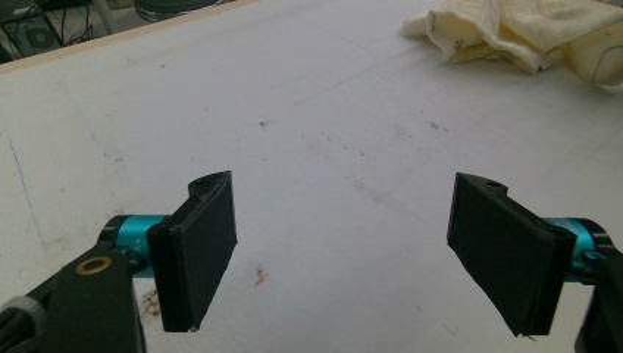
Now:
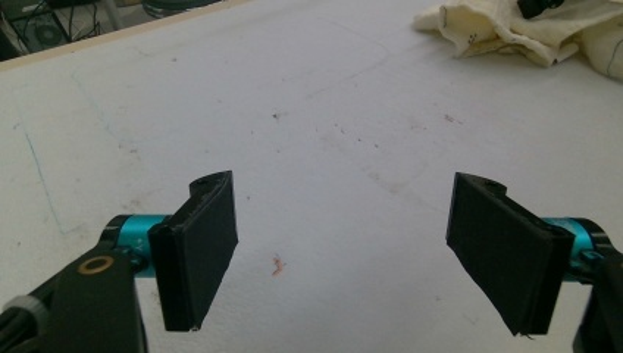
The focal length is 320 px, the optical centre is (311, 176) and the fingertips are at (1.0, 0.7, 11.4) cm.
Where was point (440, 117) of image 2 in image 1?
[426, 124]
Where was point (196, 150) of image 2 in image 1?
[182, 159]
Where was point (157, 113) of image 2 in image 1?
[144, 121]
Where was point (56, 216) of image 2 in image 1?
[38, 227]
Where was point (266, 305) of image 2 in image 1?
[248, 316]
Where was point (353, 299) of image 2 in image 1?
[334, 310]
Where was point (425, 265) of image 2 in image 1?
[407, 275]
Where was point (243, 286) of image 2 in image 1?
[225, 297]
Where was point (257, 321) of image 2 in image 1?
[238, 333]
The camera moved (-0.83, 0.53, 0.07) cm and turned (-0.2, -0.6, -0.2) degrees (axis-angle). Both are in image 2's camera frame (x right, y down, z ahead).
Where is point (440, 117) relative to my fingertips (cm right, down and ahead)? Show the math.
In image 1: (426, 124)
Lens distortion: small
Without the rotation = (426, 124) rotated by (0.2, 0.6, 0.2) degrees = (430, 123)
Parallax in x = 430 - 440 = -10 px
Pixels from centre = 430 - 311 = 119 px
Depth = (focal length × move right - pixels from centre × move ahead) / parallax = (320 × (-0.83) - 119 × 0.07) / (-10) = (-265.6 - 8.33) / (-10) = -273.93 / (-10) = 27.4 cm
Right of the camera = (x - centre x) × depth / focal length = (440 - 311) × 27.4 / 320 = 11.0 cm
Down from the camera = (y - centre y) × depth / focal length = (117 - 176) × 27.4 / 320 = -5.1 cm
Offset = (right, down, depth) - fingertips = (11.0, -5.1, 27.4) - (1.0, 0.7, 11.4) = (10.0, -5.8, 16.0) cm
Between the fingers? no
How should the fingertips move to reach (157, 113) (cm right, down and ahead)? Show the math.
In image 1: (144, 121)
Lens distortion: small
Without the rotation = (144, 121) rotated by (0.2, 0.6, 0.2) degrees = (148, 120)
Parallax in x = 148 - 157 = -9 px, too small to triangulate
Depth ≈ 27.9 cm
Right of the camera = (x - centre x) × depth / focal length = (157 - 311) × 27.9 / 320 = -13.4 cm
Down from the camera = (y - centre y) × depth / focal length = (113 - 176) × 27.9 / 320 = -5.5 cm
Offset = (right, down, depth) - fingertips = (-13.4, -5.5, 27.9) - (1.0, 0.7, 11.4) = (-14.4, -6.2, 16.5) cm
Between the fingers? no
